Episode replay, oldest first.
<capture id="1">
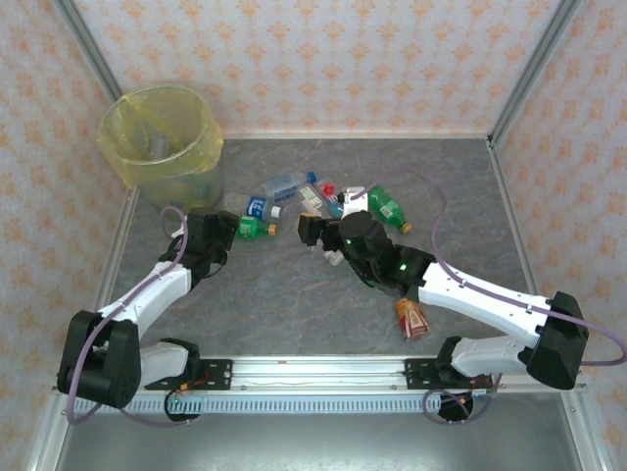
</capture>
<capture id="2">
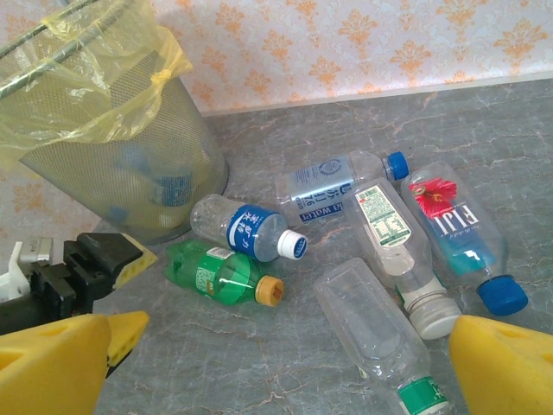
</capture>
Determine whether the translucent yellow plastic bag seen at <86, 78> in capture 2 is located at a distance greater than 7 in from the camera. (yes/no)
Yes

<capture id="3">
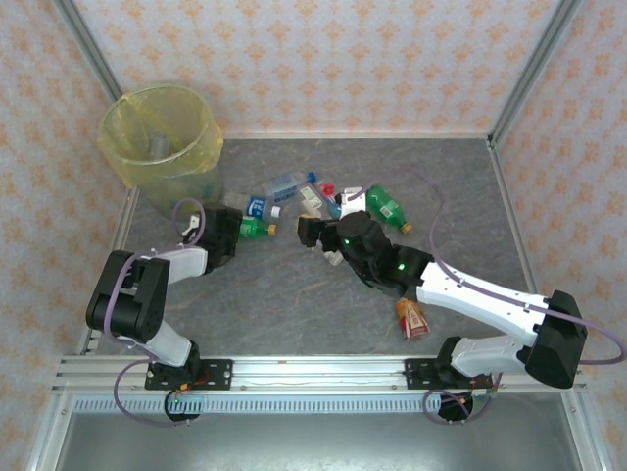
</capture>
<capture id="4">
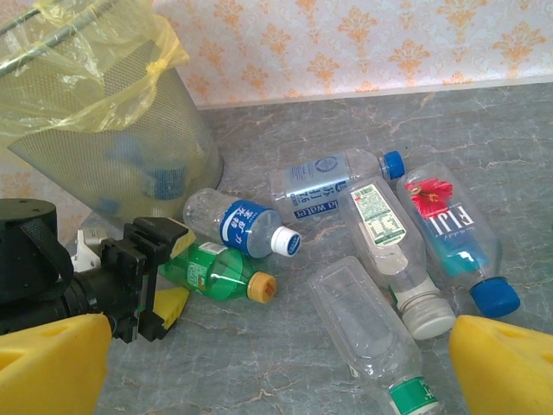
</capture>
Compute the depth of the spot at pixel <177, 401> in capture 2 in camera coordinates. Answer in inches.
14.0 in

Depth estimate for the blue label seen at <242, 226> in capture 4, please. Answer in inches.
15.0 in

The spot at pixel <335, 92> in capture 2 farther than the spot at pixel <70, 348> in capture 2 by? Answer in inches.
21.5 in

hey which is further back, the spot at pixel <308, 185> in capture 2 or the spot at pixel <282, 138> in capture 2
The spot at pixel <282, 138> in capture 2

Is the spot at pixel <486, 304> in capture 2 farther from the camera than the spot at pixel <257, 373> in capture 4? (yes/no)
No

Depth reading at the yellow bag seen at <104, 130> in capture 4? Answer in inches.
14.0 in

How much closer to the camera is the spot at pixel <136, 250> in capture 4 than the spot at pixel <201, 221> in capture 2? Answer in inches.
4.8 in

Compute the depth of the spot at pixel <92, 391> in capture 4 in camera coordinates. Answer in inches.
3.4 in

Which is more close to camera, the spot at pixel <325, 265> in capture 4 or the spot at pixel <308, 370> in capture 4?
The spot at pixel <308, 370> in capture 4

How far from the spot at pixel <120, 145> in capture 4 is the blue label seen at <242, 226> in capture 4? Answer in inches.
6.8 in

